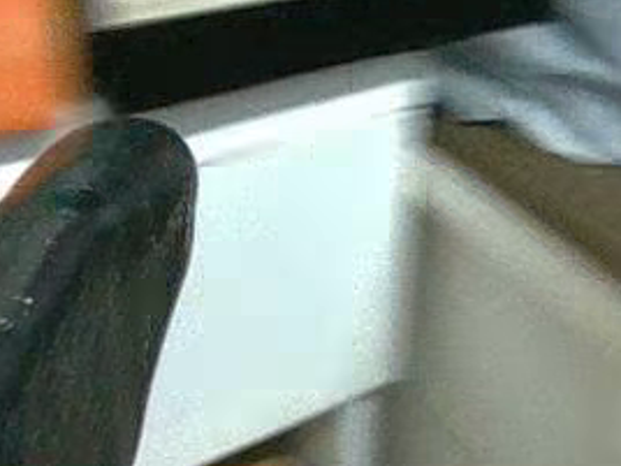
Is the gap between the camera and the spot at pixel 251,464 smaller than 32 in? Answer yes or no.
Yes

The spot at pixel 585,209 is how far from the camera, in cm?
40.4

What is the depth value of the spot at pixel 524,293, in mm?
383

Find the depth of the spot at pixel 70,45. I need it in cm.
32.1

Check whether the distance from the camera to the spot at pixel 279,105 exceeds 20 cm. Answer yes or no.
Yes

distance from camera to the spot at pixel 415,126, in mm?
421

